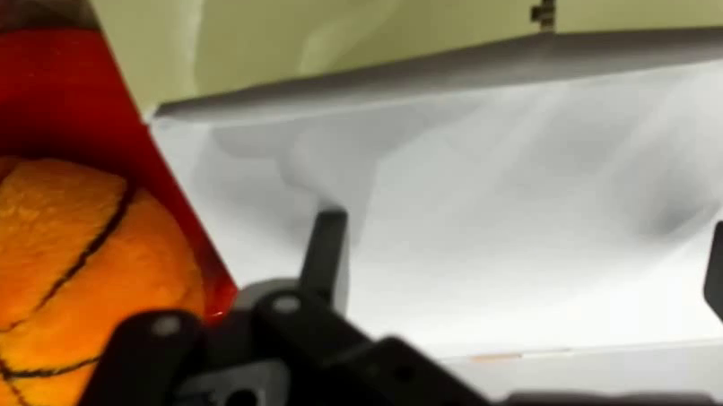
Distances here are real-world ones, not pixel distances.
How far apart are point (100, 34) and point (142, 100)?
0.530ft

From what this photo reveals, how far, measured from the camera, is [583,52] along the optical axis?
0.12 m

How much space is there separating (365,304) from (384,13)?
89 mm

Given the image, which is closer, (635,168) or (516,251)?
(635,168)

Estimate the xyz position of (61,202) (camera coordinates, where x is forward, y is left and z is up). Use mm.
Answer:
(283, 124, 1)

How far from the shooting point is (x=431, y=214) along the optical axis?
151 millimetres

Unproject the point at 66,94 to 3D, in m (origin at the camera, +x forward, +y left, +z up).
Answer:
(0.300, 0.130, 0.048)

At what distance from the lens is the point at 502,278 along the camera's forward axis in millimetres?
170

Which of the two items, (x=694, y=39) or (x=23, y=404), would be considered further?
(x=23, y=404)

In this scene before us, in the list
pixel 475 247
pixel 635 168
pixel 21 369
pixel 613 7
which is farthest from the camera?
pixel 21 369

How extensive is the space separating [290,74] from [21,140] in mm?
237

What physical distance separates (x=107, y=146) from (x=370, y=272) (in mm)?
199

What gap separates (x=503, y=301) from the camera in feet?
0.58

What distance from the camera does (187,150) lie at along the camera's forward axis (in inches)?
5.29

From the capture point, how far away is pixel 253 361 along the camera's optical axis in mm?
112

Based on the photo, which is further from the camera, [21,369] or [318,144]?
[21,369]

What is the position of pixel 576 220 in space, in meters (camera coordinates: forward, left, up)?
(0.153, -0.051, -0.004)

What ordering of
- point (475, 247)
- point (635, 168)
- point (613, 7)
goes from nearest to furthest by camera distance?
point (613, 7)
point (635, 168)
point (475, 247)

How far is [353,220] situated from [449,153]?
0.099 feet

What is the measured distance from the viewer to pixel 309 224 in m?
0.15

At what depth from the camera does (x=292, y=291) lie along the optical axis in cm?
11.8

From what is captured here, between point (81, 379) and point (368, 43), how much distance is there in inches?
9.07

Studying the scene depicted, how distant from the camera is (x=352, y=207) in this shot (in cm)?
14.9
